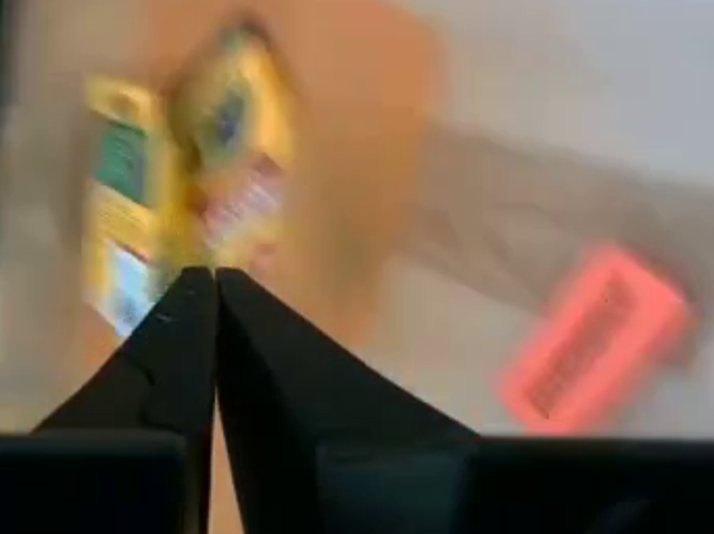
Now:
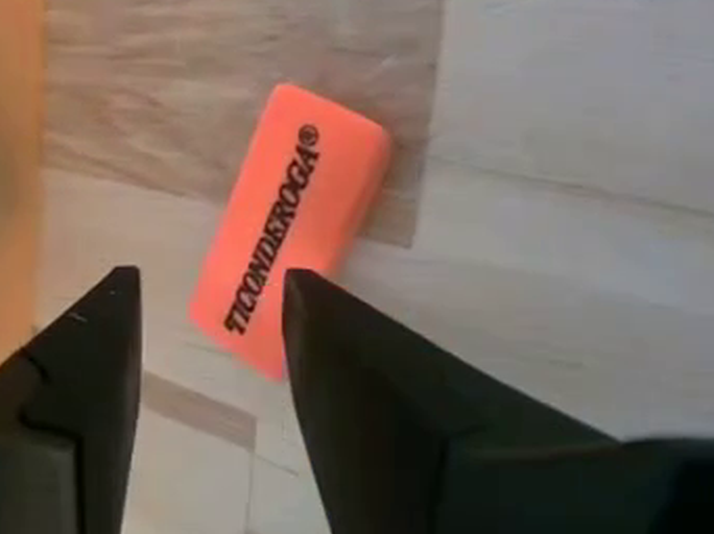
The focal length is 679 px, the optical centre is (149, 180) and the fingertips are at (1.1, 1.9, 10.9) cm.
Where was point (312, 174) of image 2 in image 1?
[616, 314]
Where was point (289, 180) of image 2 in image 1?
[593, 313]
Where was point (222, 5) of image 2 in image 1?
[562, 175]
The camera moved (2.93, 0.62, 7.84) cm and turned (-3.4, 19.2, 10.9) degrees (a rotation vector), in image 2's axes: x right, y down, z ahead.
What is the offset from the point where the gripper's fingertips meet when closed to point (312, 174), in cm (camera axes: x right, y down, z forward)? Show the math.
In image 1: (616, 314)
Lens distortion: small, but the shift is too small to rely on once the turn is undone
Estimated depth ≈ 11.4 cm
Right of the camera = (x - centre x) * depth / focal length = (312 - 149) * 11.4 / 679 = 2.7 cm
Down from the camera = (y - centre y) * depth / focal length = (174 - 180) * 11.4 / 679 = -0.1 cm
Offset = (right, down, depth) - fingertips = (2.7, -0.1, 11.4) - (1.1, 1.9, 10.9) = (1.6, -2.0, 0.5) cm
Is that point where the fingertips would close? maybe
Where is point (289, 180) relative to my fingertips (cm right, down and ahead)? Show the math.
In image 1: (593, 313)
Lens distortion: small, but the shift is too small to rely on once the turn is undone
Estimated depth ≈ 11.7 cm
Right of the camera = (x - centre x) * depth / focal length = (289 - 149) * 11.7 / 679 = 2.4 cm
Down from the camera = (y - centre y) * depth / focal length = (180 - 180) * 11.7 / 679 = 0.0 cm
Offset = (right, down, depth) - fingertips = (2.4, 0.0, 11.7) - (1.1, 1.9, 10.9) = (1.3, -1.9, 0.8) cm
Is that point where the fingertips would close? maybe
